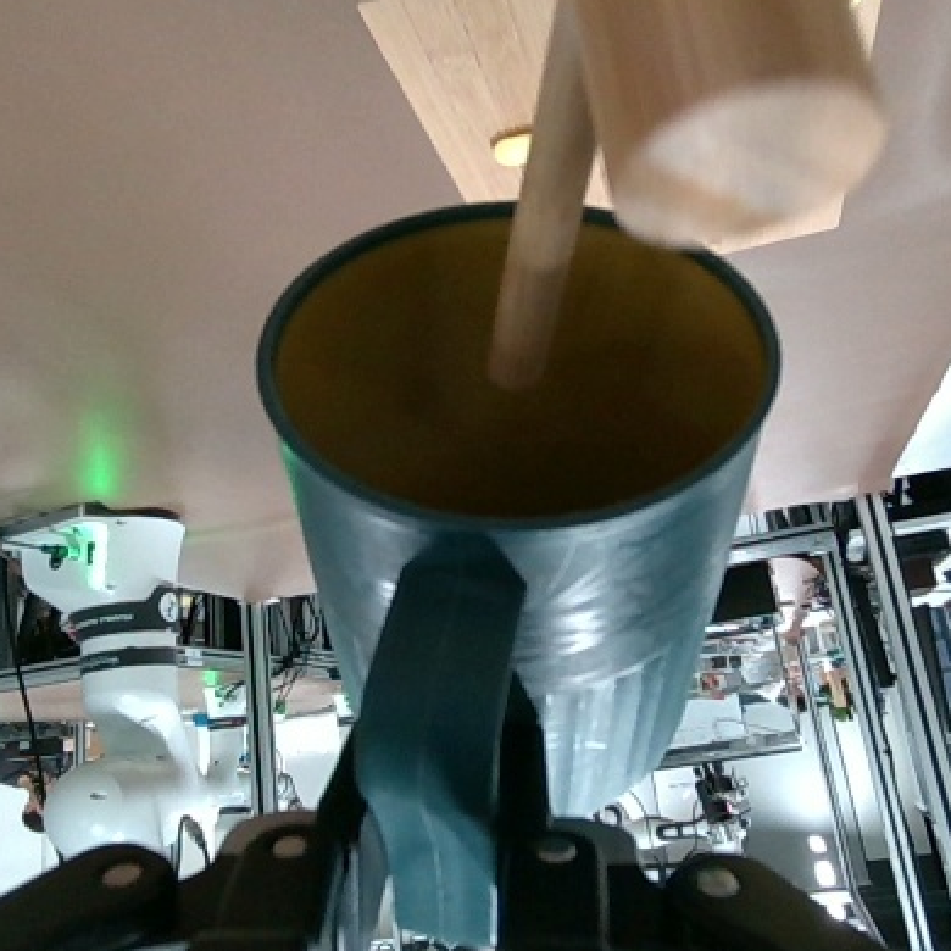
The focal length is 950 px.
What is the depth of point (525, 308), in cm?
15.8
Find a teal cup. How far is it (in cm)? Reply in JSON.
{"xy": [493, 532], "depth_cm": 11.6}
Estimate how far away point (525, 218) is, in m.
0.14
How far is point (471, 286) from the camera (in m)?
0.17
